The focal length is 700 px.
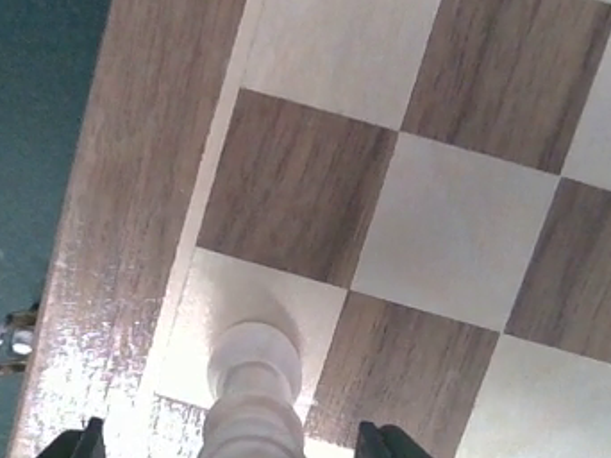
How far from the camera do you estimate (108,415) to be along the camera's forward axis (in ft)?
0.442

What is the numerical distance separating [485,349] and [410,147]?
41mm

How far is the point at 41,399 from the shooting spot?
0.133 m

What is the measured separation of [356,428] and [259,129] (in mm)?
60

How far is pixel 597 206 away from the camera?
13.4 cm

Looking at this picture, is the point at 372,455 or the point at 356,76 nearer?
the point at 372,455

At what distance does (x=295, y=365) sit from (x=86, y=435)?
54mm

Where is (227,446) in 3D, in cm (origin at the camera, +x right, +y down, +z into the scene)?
(-1.0, 2.8, 9.0)

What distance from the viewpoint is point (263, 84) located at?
12.6cm

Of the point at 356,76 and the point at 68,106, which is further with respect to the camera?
the point at 68,106

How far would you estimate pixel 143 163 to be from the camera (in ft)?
0.415

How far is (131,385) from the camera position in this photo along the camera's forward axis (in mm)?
134

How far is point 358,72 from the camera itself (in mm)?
126

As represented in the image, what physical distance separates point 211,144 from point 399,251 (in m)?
0.040

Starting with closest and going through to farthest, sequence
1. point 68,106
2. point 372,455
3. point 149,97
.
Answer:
point 372,455
point 149,97
point 68,106

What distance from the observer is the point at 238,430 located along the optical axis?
0.303 ft

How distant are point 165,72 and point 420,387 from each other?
7.6 centimetres

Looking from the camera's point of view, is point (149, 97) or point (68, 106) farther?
point (68, 106)

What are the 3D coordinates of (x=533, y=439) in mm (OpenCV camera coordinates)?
(43, 40, 141)

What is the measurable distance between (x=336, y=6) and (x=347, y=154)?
0.026m

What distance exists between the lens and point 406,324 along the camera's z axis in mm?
135

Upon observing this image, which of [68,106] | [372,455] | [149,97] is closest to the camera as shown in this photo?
[372,455]

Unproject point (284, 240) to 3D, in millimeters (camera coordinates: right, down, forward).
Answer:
(-4, 2, 131)
